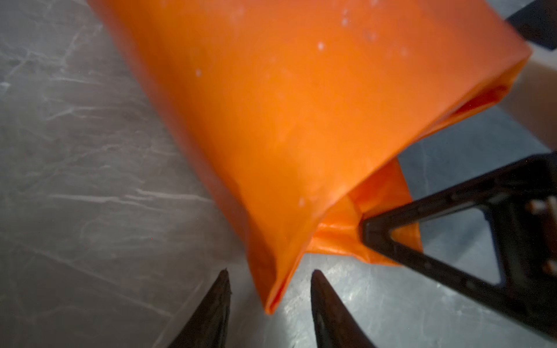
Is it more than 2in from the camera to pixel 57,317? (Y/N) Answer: Y
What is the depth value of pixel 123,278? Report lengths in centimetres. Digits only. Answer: 10.2
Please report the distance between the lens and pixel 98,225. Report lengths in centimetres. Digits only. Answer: 10.5
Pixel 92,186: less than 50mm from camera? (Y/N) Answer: N
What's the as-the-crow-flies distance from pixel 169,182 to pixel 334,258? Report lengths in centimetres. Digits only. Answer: 11.3
